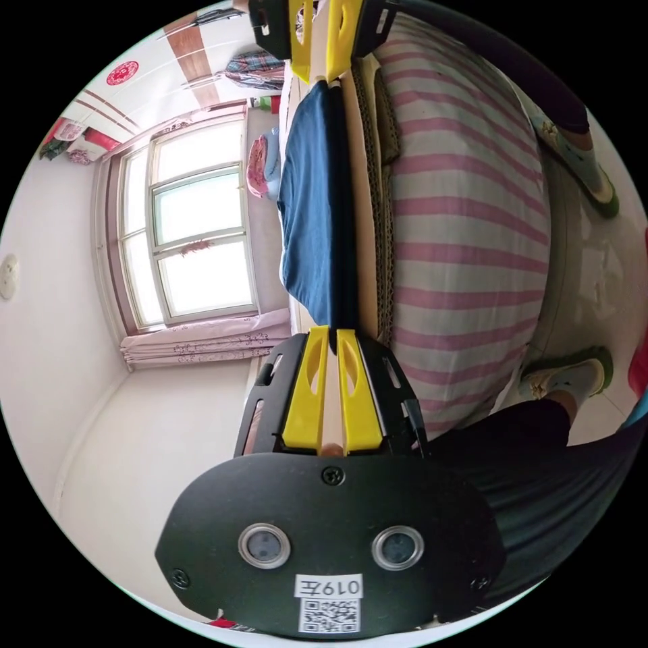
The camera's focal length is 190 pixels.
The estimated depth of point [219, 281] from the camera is 3.05 metres.
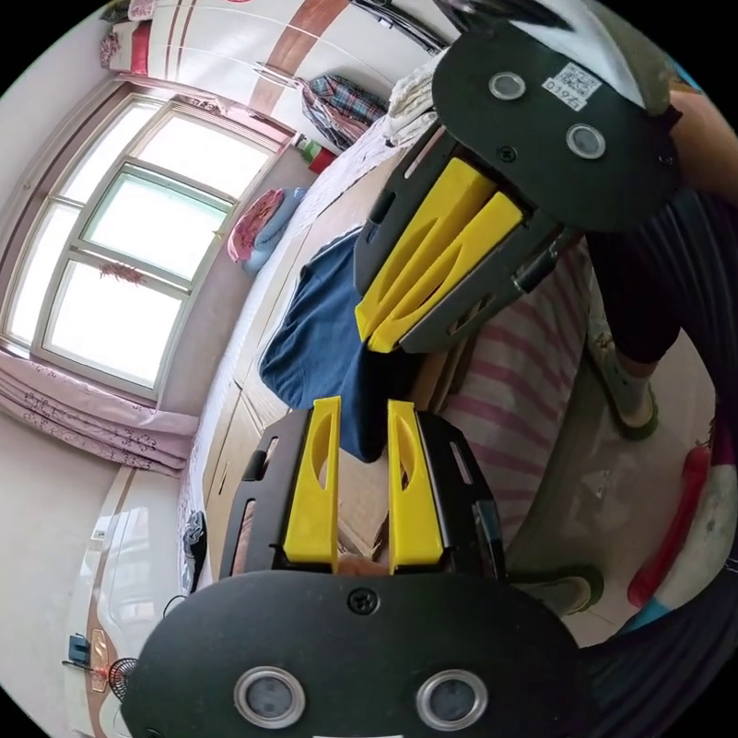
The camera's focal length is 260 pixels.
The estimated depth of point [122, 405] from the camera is 2.00 metres.
